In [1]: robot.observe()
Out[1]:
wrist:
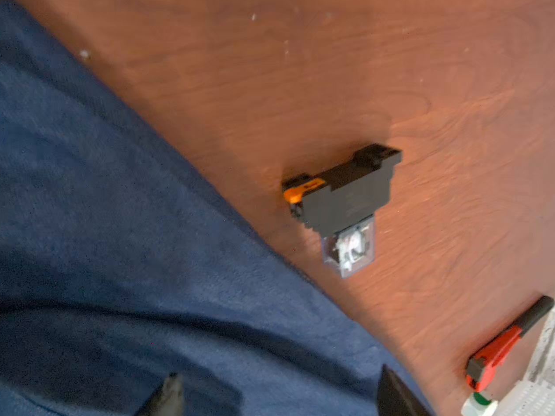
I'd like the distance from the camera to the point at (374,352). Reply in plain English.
The depth is 9.4 inches.
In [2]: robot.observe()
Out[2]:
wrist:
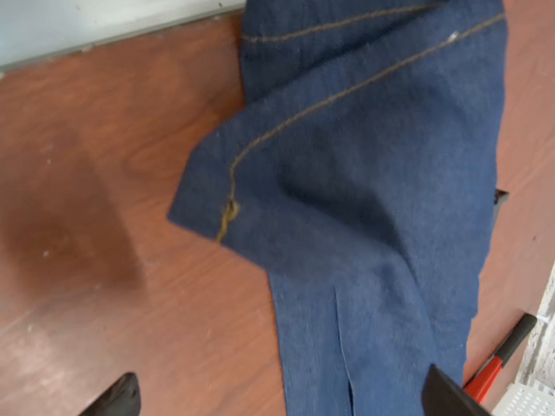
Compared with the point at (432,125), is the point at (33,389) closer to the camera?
Yes
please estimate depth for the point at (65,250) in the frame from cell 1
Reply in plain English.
Roughly 4.5 inches.
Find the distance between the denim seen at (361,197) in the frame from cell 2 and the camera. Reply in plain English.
5.1 inches or so.
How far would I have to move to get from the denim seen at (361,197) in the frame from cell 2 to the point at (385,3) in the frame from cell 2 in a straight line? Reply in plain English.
Straight line: 2.8 inches.
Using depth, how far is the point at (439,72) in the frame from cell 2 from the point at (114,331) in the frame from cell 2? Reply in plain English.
My estimate is 6.3 inches.
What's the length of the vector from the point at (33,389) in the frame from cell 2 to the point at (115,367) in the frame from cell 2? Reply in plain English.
Just about 1.0 inches.
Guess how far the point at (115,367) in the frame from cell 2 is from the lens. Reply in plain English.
Its depth is about 4.6 inches.
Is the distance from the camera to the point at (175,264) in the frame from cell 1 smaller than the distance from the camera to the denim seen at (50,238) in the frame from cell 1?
No
